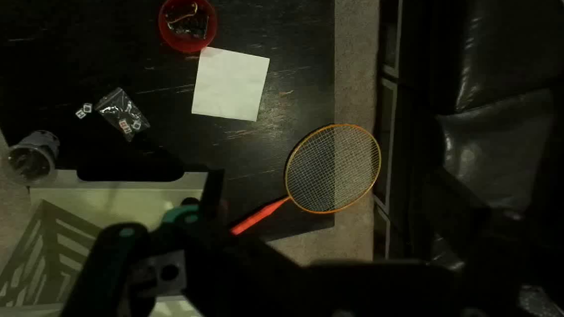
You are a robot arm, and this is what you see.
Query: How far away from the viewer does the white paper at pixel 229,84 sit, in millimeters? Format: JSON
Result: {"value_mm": 889}
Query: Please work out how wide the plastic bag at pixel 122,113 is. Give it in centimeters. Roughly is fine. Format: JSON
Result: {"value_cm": 7}
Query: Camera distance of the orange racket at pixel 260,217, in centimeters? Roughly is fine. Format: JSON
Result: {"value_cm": 104}
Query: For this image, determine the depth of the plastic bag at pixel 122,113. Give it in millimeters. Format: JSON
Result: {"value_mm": 861}
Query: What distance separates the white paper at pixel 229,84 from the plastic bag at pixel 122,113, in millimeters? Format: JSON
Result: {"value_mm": 263}
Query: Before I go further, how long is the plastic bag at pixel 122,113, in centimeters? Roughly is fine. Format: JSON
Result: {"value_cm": 11}
